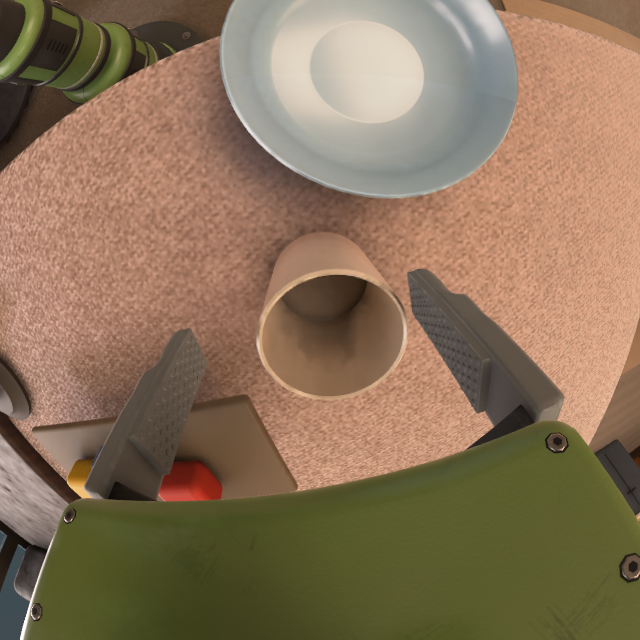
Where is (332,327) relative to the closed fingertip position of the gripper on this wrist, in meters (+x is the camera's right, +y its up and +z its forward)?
(0.018, -0.005, 0.088)

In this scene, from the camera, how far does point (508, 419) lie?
6.1 cm

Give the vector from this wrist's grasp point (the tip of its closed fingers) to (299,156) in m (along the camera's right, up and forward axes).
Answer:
(-0.002, 0.092, 0.014)

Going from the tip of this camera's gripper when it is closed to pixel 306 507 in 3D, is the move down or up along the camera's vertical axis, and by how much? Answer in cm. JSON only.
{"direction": "down", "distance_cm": 2.8}

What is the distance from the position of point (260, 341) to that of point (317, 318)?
9.6 cm

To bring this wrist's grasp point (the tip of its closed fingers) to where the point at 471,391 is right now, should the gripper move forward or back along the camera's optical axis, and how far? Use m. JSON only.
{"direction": "back", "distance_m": 0.059}

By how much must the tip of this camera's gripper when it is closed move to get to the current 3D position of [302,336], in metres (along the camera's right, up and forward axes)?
(-0.003, -0.011, 0.072)

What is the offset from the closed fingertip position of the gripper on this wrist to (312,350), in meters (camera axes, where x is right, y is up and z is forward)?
(0.004, -0.020, 0.061)

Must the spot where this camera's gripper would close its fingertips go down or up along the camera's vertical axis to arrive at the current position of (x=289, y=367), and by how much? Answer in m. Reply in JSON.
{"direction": "down", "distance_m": 0.027}

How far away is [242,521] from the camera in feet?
0.135

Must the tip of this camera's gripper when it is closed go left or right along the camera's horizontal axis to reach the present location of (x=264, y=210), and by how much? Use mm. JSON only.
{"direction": "left", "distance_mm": 29}

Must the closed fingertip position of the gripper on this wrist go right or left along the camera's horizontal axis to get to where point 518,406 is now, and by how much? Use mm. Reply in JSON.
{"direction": "right", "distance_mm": 57}

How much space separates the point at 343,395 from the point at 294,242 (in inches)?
4.13

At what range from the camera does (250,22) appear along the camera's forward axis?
0.119 meters

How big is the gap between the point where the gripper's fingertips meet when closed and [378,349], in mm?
60

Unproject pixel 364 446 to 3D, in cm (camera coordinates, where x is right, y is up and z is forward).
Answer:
(5.0, -14.1, 33.0)

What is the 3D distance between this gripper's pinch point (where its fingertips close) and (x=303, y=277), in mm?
21

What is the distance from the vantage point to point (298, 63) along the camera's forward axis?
152mm

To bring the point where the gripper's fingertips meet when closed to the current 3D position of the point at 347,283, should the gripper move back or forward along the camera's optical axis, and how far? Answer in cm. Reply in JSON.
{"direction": "forward", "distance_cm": 8.4}

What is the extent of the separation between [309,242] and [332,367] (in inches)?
3.08
